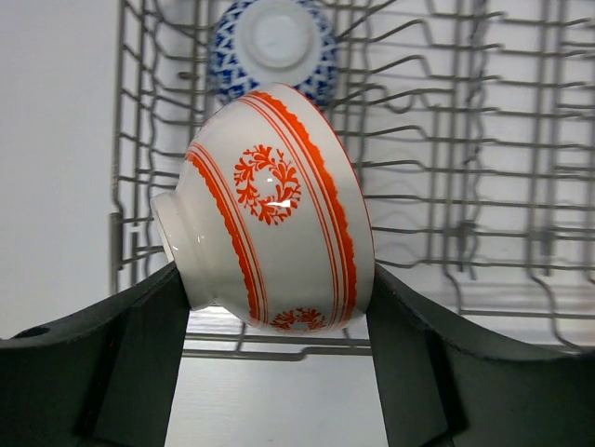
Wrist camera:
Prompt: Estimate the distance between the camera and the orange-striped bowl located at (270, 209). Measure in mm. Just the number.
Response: 116

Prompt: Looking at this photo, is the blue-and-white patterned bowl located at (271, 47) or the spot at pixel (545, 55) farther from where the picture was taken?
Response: spot at pixel (545, 55)

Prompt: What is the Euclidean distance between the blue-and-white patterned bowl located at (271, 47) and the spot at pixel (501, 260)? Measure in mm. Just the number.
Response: 288

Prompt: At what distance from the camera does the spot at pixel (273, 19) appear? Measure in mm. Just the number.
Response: 267

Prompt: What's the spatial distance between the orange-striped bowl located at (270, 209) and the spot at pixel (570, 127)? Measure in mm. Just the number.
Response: 373

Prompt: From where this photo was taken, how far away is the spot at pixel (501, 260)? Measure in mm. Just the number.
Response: 354

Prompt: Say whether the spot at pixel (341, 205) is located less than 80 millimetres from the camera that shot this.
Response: Nope

